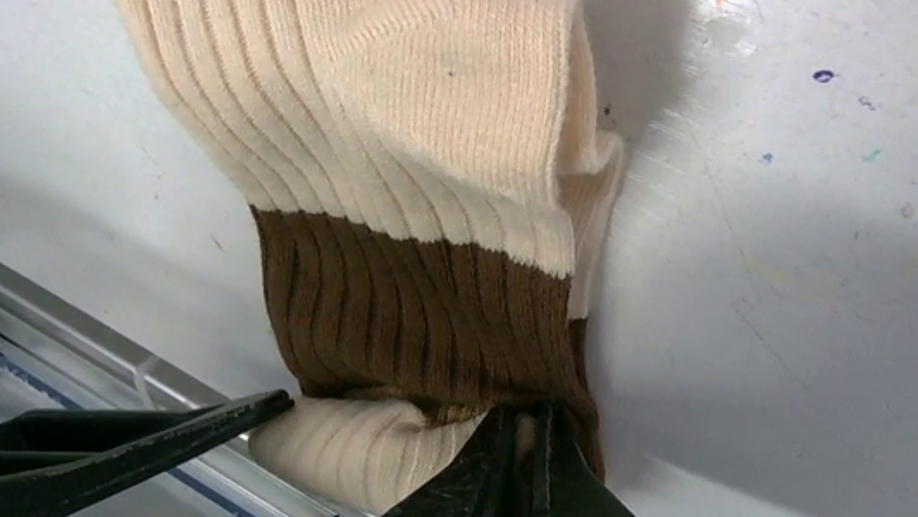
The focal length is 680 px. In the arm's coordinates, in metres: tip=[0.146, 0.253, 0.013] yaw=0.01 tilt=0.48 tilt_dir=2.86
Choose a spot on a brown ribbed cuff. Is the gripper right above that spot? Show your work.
Brown ribbed cuff: pixel (453, 328)
Where the gripper would land: (544, 399)
Error right in the picture ≈ -0.016 m
Error up in the picture ≈ 0.024 m
Picture right, in the arm's axes = (cos(yaw), sin(yaw)) = (cos(0.01), sin(0.01)) = (1.000, 0.010)
Picture up, in the arm's axes = (-sin(yaw), cos(yaw)) = (-0.010, 1.000)
Move = error right · picture right + error up · picture up = -0.016 · (1.000, 0.010) + 0.024 · (-0.010, 1.000) = (-0.016, 0.024) m
New position = tip + move = (0.146, 0.253) + (-0.016, 0.024) = (0.130, 0.277) m
Length of the move = √((-0.016)² + 0.024²) = 0.029 m
Lined up (within 0.02 m)? 0.029 ≥ 0.02, so no
